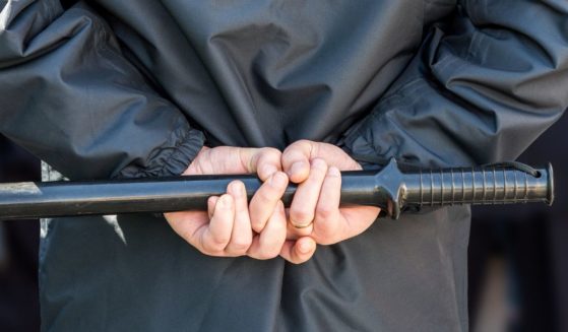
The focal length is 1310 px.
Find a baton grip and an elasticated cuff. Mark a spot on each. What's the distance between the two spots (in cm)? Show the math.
Baton grip: pixel (479, 186), depth ≈ 117.9 cm
Elasticated cuff: pixel (170, 155), depth ≈ 121.8 cm
Difference in the image plane ≈ 28.2 cm
Depth difference = 121.8 - 117.9 = 3.9 cm
Distance = √(difference in the image plane² + depth difference²) = √(28.2² + 3.9²) = 28.5 cm
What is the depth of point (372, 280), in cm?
124.8
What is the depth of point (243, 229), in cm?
114.6
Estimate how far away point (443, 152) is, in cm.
124.5
